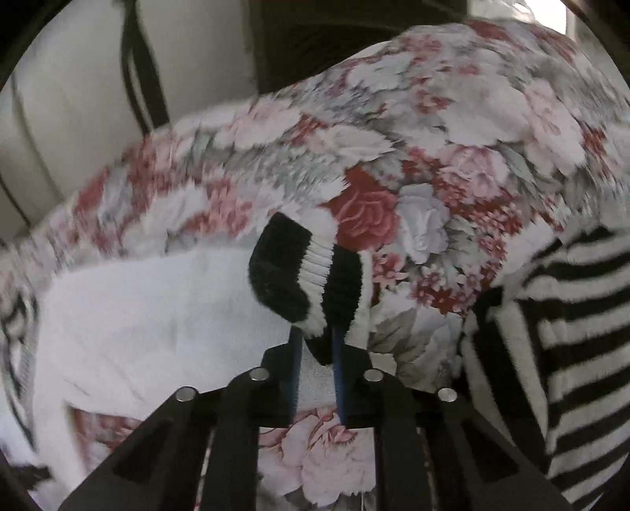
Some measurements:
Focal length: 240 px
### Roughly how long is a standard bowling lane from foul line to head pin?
It's 60 feet, or about 18.3 metres.

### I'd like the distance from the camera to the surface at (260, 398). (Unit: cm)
I'd say 6.8 cm.

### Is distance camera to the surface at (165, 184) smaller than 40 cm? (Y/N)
Y.

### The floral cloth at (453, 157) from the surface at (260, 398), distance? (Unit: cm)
I get 24.3 cm.

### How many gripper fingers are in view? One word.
Two

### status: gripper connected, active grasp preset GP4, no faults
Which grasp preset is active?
The active grasp preset is GP4.

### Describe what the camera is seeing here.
A black two-finger gripper is at a piece of black and white striped fabric on a floral cover, with a plain white cloth to the left and more striped fabric to the right.

